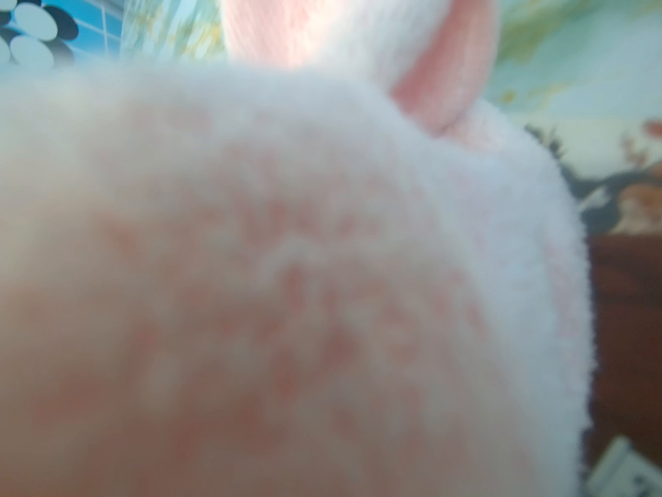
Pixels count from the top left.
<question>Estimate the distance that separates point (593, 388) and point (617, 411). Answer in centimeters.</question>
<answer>distance from point (593, 388) to point (617, 411) is roughly 0.5 cm</answer>
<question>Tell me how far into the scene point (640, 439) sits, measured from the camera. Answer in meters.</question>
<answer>Relative to the camera, point (640, 439) sits at a depth of 0.064 m.</answer>
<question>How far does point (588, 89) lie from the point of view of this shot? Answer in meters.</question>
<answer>The camera is separated from point (588, 89) by 0.073 m.</answer>
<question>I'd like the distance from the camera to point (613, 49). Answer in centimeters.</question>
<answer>The distance from the camera to point (613, 49) is 7.1 cm.</answer>
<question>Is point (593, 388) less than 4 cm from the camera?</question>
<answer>No.</answer>
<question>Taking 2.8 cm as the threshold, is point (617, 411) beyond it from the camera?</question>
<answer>Yes.</answer>
